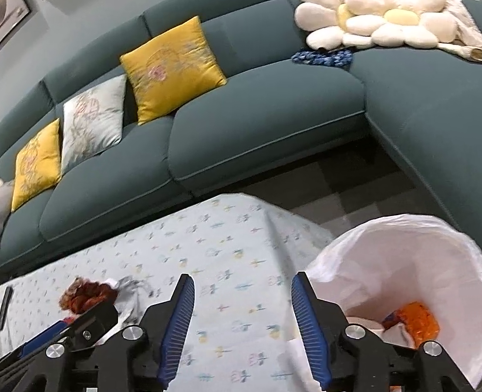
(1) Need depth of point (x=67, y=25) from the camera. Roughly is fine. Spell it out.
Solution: forty-four inches
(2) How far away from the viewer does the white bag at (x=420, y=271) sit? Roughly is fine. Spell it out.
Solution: thirteen inches
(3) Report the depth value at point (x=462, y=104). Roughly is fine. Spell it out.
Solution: twenty inches
